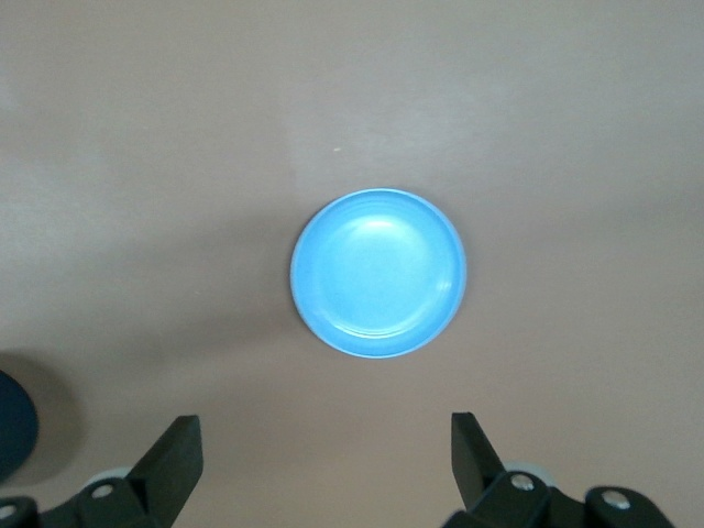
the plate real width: 20.1 cm
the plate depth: 49.8 cm
